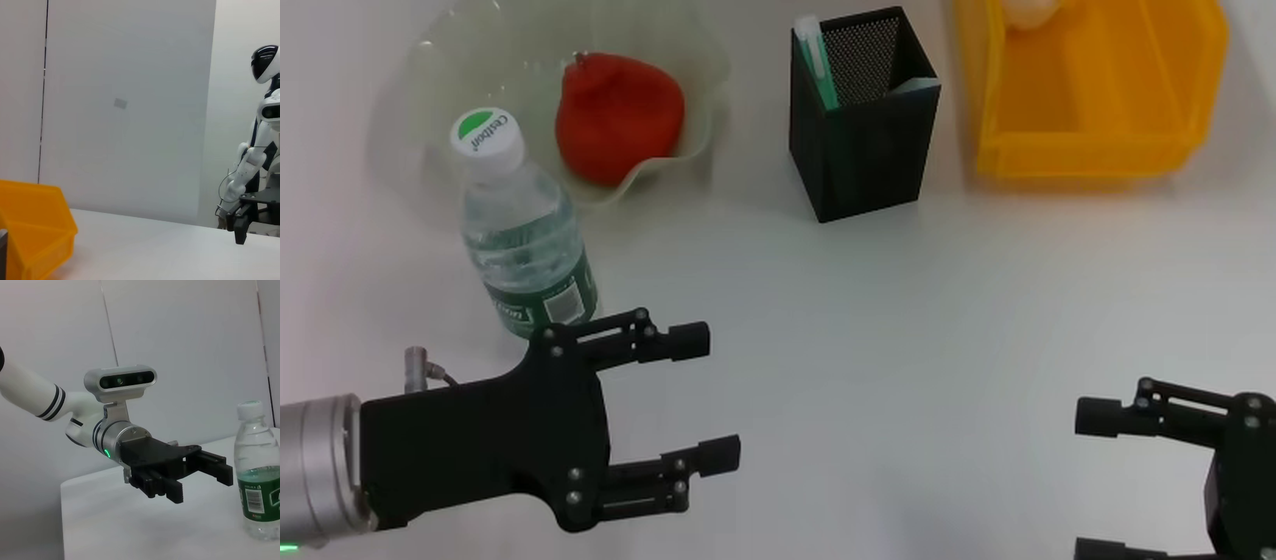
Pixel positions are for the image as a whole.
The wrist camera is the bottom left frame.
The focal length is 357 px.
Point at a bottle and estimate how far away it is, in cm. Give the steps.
Pixel: (261, 480)
Edges: (249, 402), (270, 540)
Size in the image = sqrt((270 - 249)^2 + (540 - 402)^2) = 140 px
True size: about 17.9 cm
Depth = focal length * true size / size in the image = 357 * 17.9 / 140 = 45.6 cm
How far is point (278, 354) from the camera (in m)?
0.93
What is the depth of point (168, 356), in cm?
92.7
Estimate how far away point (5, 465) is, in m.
0.85
